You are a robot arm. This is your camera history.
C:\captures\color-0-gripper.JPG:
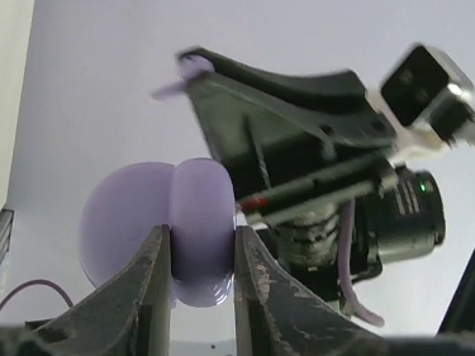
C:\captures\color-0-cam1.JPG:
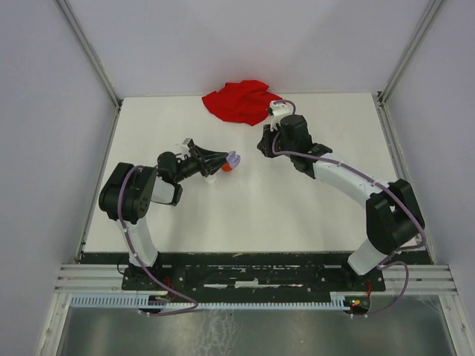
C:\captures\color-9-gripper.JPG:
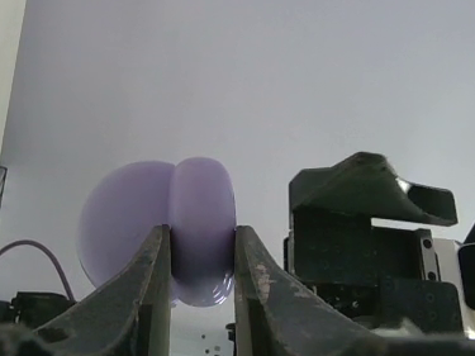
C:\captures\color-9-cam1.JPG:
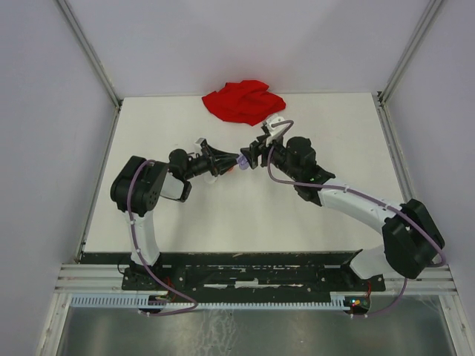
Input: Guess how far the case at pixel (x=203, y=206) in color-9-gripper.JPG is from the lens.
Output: 0.143 m.
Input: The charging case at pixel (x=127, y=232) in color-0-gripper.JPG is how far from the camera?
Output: 0.153 m.
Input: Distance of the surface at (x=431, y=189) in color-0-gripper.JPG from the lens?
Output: 0.347 m.
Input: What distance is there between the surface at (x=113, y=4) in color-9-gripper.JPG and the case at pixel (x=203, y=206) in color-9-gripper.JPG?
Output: 0.634 m.
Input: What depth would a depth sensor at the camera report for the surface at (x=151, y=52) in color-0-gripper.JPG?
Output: 0.766 m.
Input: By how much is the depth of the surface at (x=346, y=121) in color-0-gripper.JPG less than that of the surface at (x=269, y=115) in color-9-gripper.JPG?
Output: 0.554 m.
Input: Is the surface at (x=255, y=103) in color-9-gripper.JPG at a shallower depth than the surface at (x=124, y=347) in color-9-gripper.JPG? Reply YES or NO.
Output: NO.
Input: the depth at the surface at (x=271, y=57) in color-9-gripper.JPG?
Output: 0.781 m.
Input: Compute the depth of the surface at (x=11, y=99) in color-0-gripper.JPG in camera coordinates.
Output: 0.638 m.
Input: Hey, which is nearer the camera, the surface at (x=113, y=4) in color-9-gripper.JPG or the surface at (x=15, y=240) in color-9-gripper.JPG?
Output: The surface at (x=113, y=4) in color-9-gripper.JPG.
